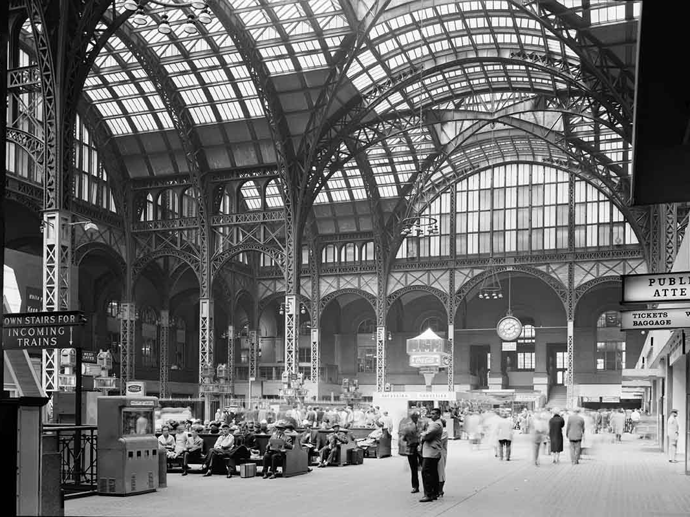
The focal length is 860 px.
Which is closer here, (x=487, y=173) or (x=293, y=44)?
(x=293, y=44)

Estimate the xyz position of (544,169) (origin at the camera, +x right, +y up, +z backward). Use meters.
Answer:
(11.99, 5.33, -51.89)

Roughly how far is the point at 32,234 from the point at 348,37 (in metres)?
17.3

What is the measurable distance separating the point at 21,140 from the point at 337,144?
1641 centimetres

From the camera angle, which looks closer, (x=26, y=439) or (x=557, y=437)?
(x=26, y=439)

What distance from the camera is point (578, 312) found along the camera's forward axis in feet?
183

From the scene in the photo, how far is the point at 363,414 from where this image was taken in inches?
1313

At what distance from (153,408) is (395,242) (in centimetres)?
3686

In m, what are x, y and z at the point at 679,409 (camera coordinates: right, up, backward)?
(10.62, -4.79, -27.42)

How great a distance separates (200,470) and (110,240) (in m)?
25.3

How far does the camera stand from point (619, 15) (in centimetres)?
3207

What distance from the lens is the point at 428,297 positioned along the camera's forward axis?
59.5 m

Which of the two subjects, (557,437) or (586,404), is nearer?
(557,437)

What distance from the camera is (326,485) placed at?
17.7 m

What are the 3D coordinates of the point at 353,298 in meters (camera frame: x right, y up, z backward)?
(0.59, -2.85, -61.03)

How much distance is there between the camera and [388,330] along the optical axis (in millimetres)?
59722

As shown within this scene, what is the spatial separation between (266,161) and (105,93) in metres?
8.47

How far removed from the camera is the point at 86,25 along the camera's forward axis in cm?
2323

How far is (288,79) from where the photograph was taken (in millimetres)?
39841

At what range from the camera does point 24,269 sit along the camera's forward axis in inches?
1409

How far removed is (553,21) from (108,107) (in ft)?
75.0

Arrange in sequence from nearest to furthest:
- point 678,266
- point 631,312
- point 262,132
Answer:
point 631,312
point 678,266
point 262,132

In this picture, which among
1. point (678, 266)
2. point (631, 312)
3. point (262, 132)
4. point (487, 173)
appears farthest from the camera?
point (487, 173)
